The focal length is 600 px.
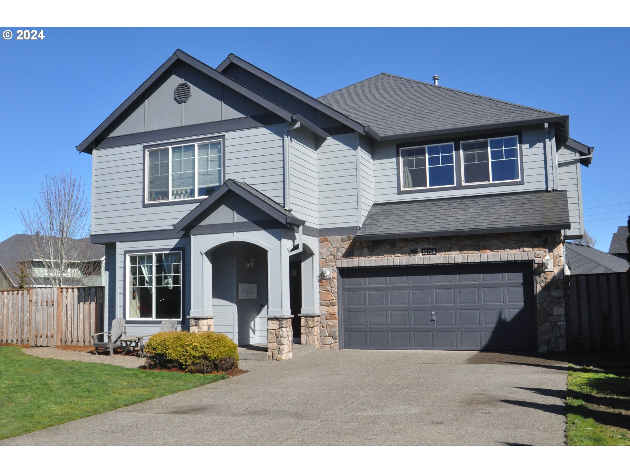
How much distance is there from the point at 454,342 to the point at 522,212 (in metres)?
3.71

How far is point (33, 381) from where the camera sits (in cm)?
1114

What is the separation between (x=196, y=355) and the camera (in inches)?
475

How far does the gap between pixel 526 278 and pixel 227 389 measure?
828 cm

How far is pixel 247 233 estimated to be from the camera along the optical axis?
14.5m

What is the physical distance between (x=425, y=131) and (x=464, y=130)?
1068 millimetres

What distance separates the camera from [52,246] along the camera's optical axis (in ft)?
95.9

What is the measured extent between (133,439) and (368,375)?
220 inches

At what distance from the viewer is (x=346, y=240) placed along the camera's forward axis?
16.3 m

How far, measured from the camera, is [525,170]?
16.0 m

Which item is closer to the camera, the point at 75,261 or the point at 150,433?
the point at 150,433

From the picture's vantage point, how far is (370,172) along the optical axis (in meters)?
17.2

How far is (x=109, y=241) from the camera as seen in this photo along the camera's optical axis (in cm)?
1728

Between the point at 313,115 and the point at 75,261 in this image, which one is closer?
the point at 313,115

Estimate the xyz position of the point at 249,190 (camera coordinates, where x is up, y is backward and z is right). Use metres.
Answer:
(1.14, -14.75, -1.62)

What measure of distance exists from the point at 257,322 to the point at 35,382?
6493mm

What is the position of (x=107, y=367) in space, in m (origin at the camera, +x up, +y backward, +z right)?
(-2.81, -12.80, -4.45)

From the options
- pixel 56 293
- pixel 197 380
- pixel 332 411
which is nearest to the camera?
pixel 332 411

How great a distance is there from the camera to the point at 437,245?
15.6 metres

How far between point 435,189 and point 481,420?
10108 millimetres

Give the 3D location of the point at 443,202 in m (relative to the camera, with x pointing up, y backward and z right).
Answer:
(0.94, -16.48, 3.54)

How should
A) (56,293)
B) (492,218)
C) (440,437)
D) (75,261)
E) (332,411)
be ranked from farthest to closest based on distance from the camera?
(75,261) > (56,293) > (492,218) > (332,411) > (440,437)
